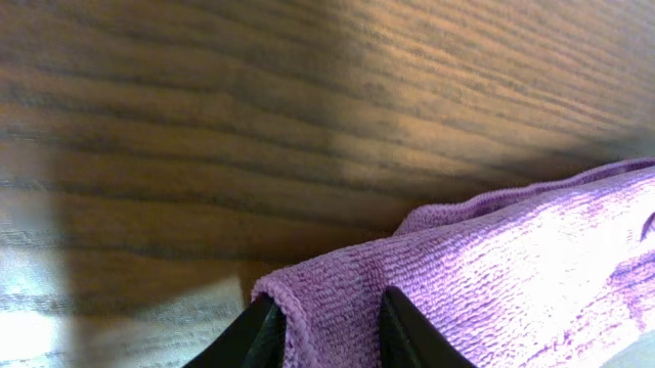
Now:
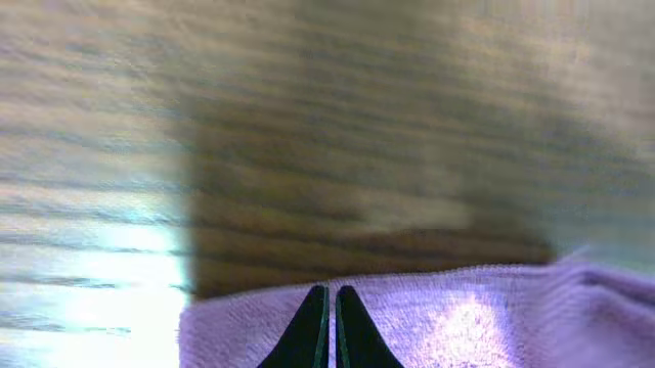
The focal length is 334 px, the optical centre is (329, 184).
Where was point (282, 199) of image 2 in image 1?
[304, 110]
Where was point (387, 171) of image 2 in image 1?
[393, 91]
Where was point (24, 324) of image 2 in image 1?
[11, 242]
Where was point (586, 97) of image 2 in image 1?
[532, 46]
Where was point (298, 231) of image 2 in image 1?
[318, 143]
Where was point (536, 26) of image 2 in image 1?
out of view
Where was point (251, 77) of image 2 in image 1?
out of view
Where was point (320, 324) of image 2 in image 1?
on the gripper
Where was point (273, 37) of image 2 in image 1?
out of view
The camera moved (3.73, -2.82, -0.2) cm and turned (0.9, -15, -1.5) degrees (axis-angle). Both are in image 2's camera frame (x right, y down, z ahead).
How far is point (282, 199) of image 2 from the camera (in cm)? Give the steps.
Match in image 1: (304, 110)
Lens distortion: small
Without the rotation = (304, 110) rotated by (-0.9, 15, 1.5) degrees = (394, 115)
Parallax in x = 394 − 282 = 112 px
Pixels from centre = 394 − 329 = 65 px
Depth = (focal length × move right − pixels from centre × move ahead) ÷ parallax = (334 × 3.73 − 65 × (-0.2)) ÷ 112 = (1245.82 − (-13)) ÷ 112 = 1258.82 ÷ 112 = 11.2 cm
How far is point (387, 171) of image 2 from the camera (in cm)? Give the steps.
Match in image 1: (393, 91)
Lens distortion: small
Without the rotation = (393, 91) rotated by (-0.9, 15, 1.5) degrees = (493, 91)
Parallax in x = 493 − 387 = 106 px
Pixels from centre = 493 − 329 = 164 px
Depth = (focal length × move right − pixels from centre × move ahead) ÷ parallax = (334 × 3.73 − 164 × (-0.2)) ÷ 106 = (1245.82 − (-32.8)) ÷ 106 = 1278.62 ÷ 106 = 12.1 cm
